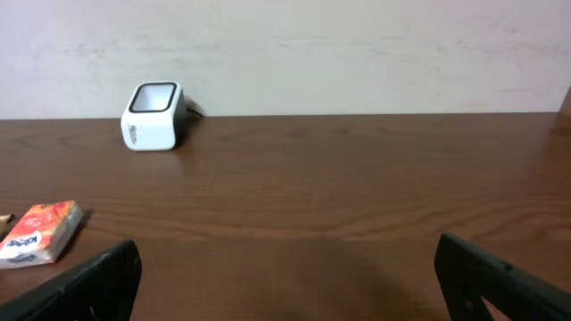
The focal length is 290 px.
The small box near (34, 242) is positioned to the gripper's left.
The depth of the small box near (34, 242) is 11.1 inches.
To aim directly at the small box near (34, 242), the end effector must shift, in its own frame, down.
